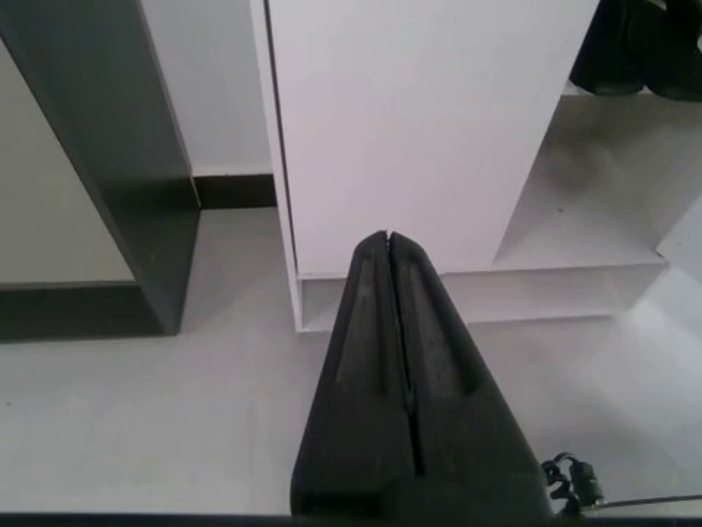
Query: The point at (73,331) — depth? In cm, please.
Result: 60.5
Query: Which object has the greater depth, the point at (76,318) or the point at (27,70)?
Result: point at (76,318)
Query: How far is the point at (470,283) from me, looking through this camera? In cm, please.
Result: 65.9
Query: Along the viewing direction, how far away is the point at (540,349)? In cm, please.
Result: 63.8
